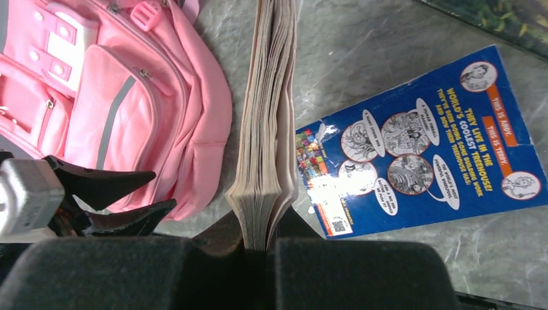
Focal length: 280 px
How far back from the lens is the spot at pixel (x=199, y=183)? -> 0.361 metres
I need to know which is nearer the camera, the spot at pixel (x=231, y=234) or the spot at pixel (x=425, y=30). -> The spot at pixel (x=231, y=234)
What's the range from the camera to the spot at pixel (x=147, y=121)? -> 0.343 metres
